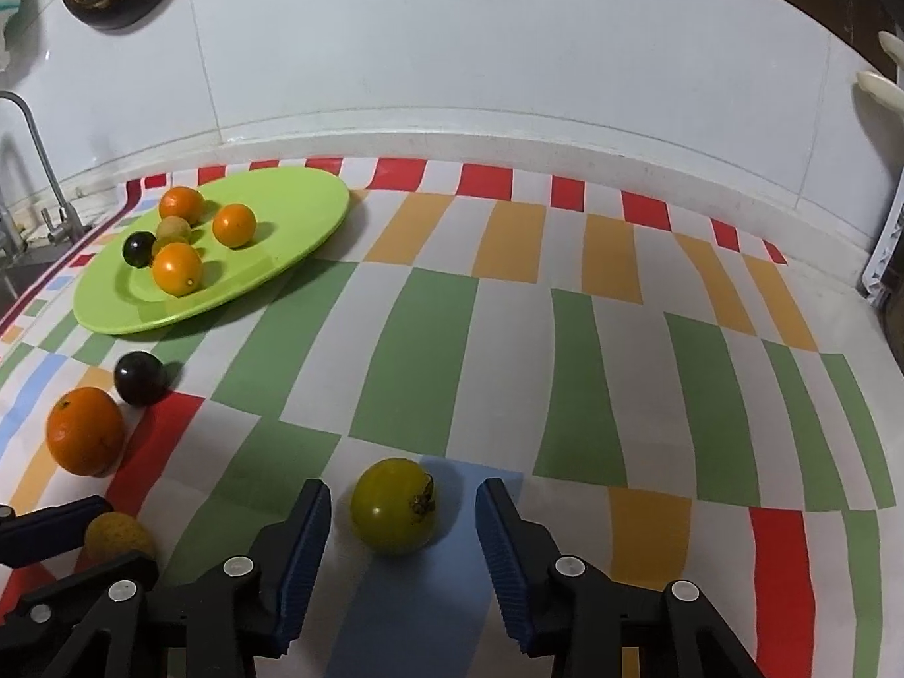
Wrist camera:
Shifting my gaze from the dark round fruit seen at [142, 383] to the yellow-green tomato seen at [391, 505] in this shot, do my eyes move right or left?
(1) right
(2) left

1

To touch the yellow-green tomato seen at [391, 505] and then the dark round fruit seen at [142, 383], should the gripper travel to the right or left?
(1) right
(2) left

2

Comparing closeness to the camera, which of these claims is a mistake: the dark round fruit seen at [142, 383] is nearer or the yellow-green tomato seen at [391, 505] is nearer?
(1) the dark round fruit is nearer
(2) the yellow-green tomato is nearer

1

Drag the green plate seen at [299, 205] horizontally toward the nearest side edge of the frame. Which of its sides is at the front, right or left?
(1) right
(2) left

2

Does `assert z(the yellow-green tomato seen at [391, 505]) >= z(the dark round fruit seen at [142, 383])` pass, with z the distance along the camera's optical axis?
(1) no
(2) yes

1

